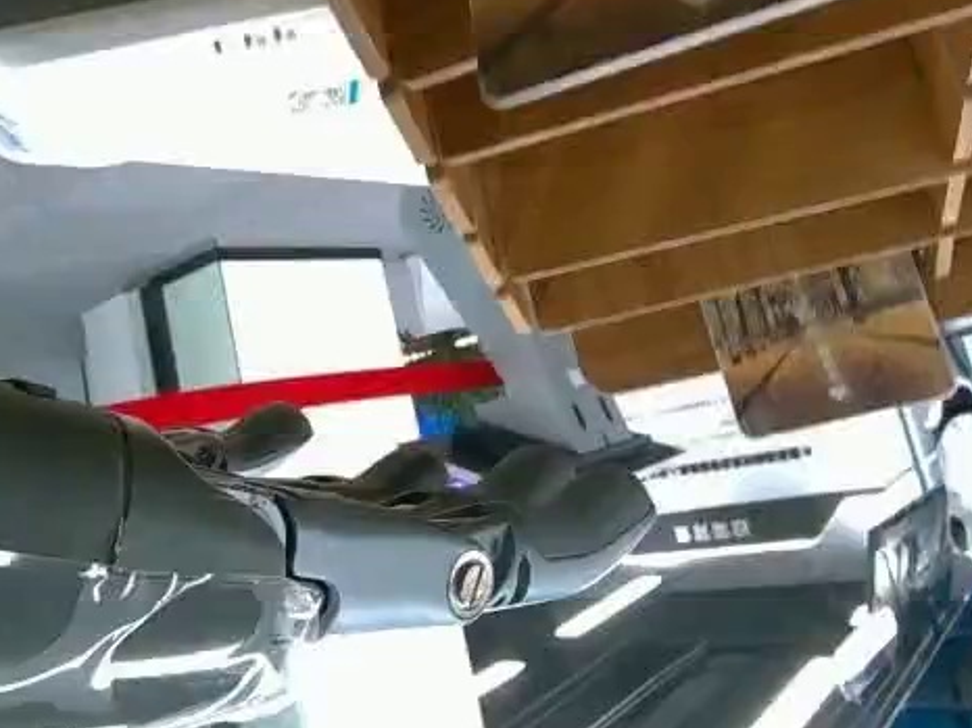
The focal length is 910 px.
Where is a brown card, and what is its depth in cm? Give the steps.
Position in the image: (824, 336)
Opposite edges: (723, 368), (937, 322)
Span in pixels = √((937 − 723)² + (368 − 322)²) = 219 px
Actual span ≈ 5.4 cm
Depth = focal length × actual span / span in pixels = 910 × 5.4 / 219 = 22.4 cm
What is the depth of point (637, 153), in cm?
21.3
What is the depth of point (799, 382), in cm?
24.1
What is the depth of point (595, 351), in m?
0.26
